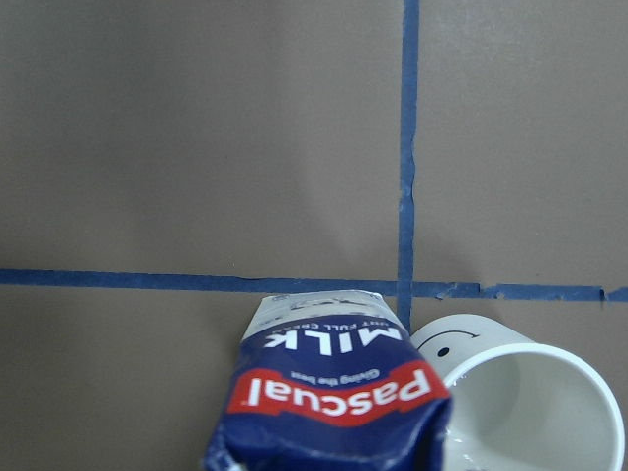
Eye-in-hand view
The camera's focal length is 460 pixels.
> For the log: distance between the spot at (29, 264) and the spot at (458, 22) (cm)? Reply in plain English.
Taking depth into account, the spot at (29, 264) and the spot at (458, 22) are 30.5cm apart.
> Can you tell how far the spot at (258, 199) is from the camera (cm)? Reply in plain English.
The distance between the lens and the spot at (258, 199) is 28.7cm.
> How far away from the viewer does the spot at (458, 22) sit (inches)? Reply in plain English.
Measured from the camera, the spot at (458, 22) is 11.1in away.
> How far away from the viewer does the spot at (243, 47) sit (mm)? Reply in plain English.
The camera is separated from the spot at (243, 47) by 282mm.
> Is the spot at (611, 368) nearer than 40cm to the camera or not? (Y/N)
Y
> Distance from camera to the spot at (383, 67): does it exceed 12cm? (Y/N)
Y
